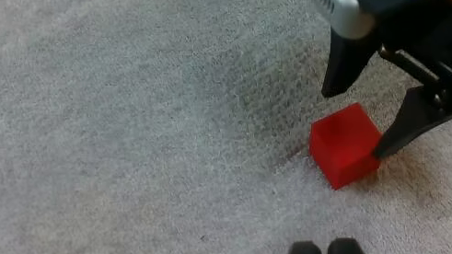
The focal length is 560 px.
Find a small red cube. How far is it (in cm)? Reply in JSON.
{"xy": [344, 138], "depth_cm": 39.0}
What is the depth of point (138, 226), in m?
0.395
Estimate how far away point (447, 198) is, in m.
0.413
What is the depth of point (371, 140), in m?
0.390
